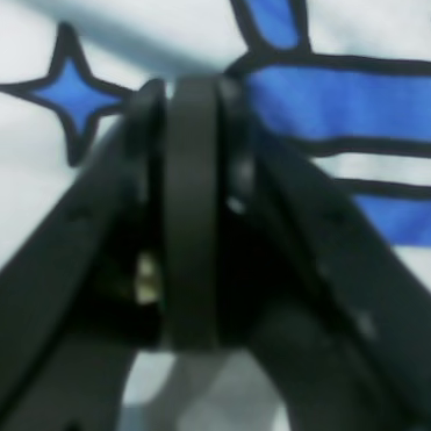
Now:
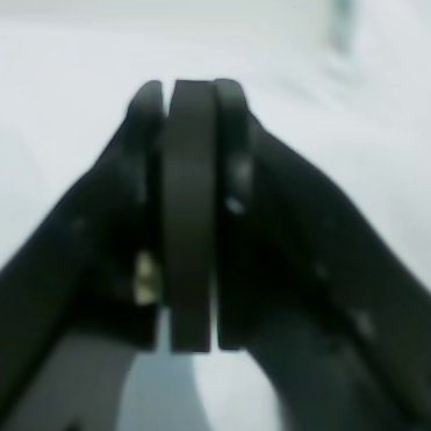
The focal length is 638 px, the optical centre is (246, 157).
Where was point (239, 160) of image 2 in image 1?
on the gripper
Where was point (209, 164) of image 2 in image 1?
on the gripper
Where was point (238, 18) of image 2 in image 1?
out of view
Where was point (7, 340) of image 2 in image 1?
on the gripper
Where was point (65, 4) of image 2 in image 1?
out of view
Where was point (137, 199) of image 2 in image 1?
on the gripper
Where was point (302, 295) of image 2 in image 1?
on the gripper
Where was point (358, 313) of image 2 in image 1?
on the gripper
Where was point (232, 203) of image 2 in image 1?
on the gripper
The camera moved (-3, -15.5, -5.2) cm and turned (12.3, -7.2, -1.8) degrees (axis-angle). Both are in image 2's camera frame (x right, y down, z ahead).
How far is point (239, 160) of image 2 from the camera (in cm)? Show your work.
Match in image 1: it moves with the camera, so can't triangulate
Depth by eye ~ 9.5 cm
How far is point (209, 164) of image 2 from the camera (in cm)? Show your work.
Match in image 1: it moves with the camera, so can't triangulate
Depth by eye ~ 9.5 cm
